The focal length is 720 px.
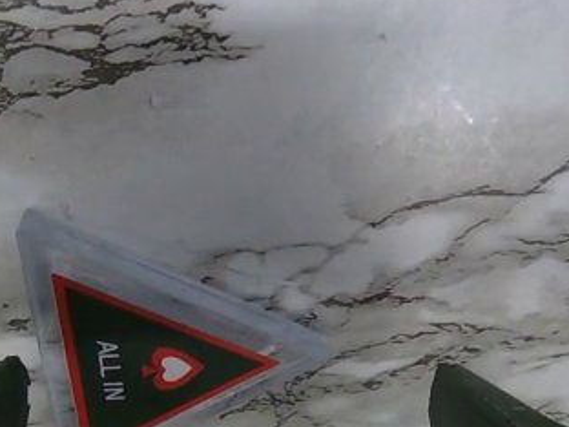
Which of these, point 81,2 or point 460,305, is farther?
point 460,305

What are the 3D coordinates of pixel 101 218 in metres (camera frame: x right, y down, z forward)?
(-0.038, 0.001, 0.147)

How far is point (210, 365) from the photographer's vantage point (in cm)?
15.6

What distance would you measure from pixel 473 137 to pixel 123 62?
71 mm

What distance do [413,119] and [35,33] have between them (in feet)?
0.239

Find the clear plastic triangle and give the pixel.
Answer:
[148, 367]

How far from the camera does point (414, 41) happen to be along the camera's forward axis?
13.8cm

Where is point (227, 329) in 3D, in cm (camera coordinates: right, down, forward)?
(-1.3, 2.6, 15.6)

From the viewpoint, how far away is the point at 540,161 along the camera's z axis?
0.505 ft

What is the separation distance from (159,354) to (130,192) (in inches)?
1.41

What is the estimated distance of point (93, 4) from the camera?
0.419 ft

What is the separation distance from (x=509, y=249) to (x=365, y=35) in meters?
0.060

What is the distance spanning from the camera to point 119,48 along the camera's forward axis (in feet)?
0.433

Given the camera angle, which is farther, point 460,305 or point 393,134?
point 460,305

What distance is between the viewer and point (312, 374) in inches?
6.84

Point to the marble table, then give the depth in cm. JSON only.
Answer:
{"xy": [546, 117], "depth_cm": 14.9}

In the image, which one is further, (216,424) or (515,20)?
(216,424)

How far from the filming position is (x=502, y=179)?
0.508ft

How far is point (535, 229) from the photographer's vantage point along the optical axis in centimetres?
16.2
